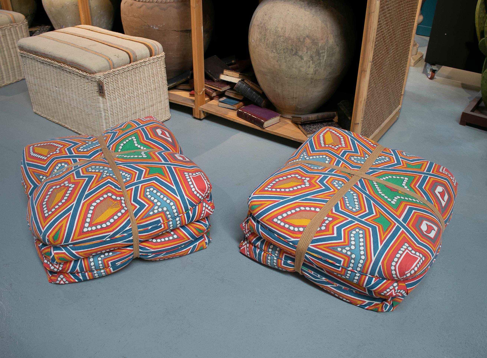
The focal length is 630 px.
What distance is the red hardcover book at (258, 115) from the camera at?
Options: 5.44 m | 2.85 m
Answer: 2.85 m
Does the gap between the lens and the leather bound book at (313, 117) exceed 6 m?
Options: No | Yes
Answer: No
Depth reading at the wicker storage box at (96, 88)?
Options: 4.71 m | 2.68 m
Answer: 2.68 m
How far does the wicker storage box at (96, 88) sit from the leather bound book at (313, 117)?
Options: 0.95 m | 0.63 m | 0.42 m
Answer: 0.95 m
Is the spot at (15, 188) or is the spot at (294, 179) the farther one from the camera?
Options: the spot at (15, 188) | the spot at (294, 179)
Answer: the spot at (15, 188)
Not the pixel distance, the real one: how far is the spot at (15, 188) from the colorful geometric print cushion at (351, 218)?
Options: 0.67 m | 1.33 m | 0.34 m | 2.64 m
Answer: 1.33 m
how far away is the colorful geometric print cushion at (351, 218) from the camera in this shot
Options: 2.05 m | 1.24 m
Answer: 2.05 m
